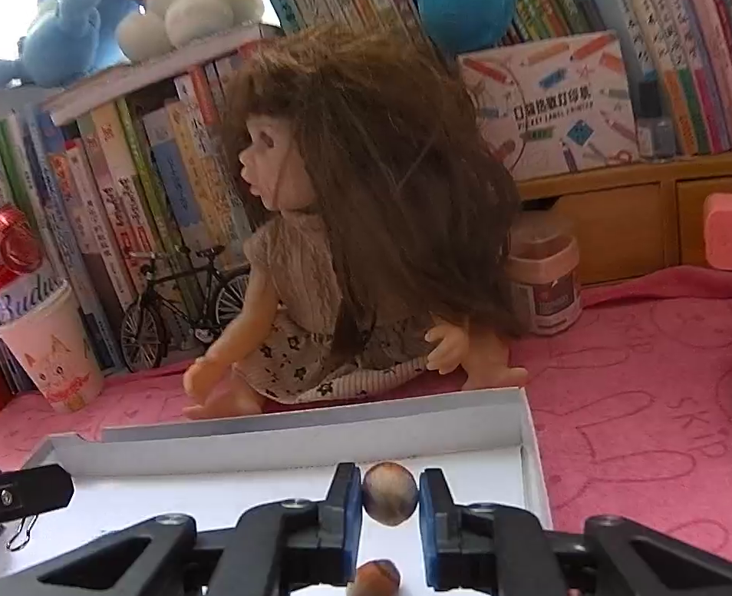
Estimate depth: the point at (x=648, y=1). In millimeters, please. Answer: Looks like 336 mm.
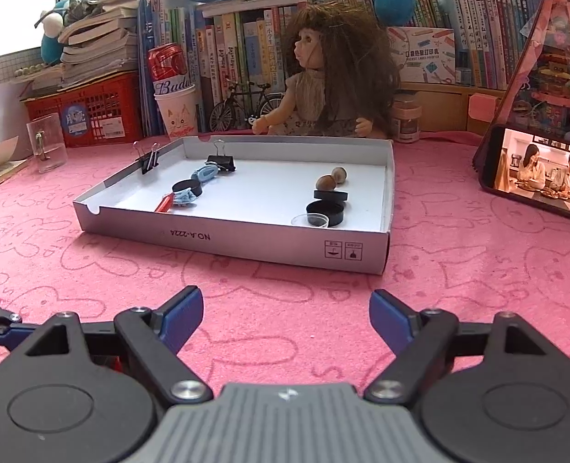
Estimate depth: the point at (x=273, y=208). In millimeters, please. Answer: Looks like 336 mm.
